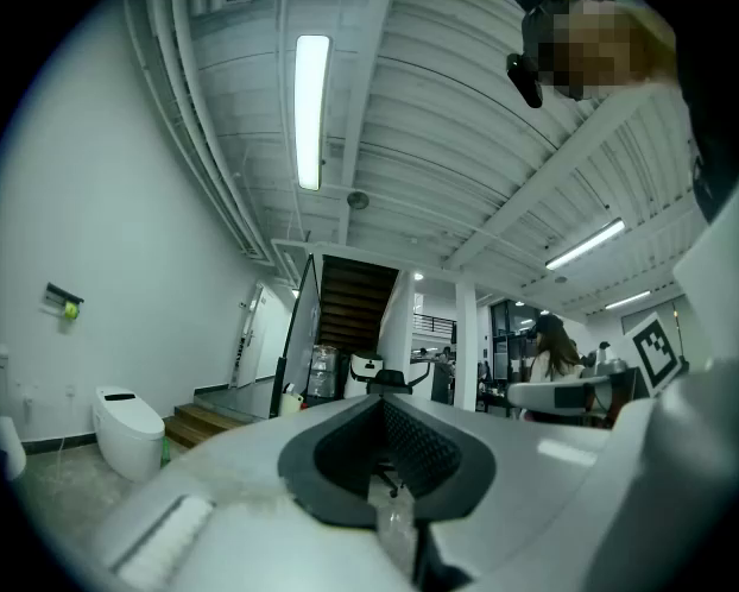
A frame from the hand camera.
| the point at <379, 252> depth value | 257 centimeters |
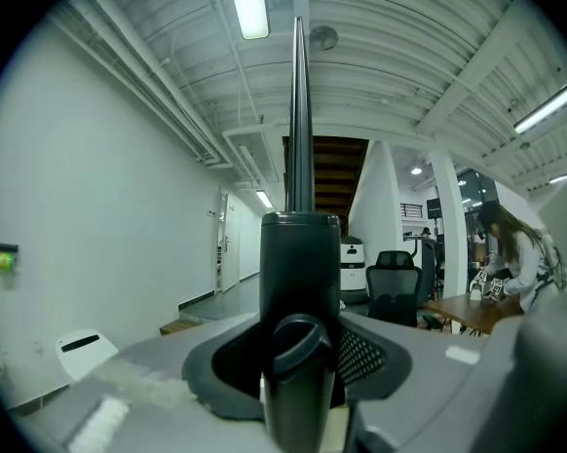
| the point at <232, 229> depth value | 335 centimeters |
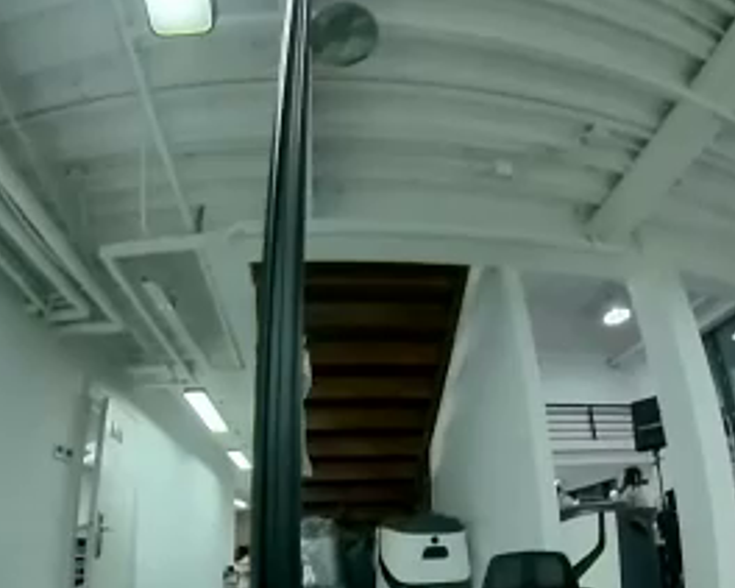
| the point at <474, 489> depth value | 240 centimeters |
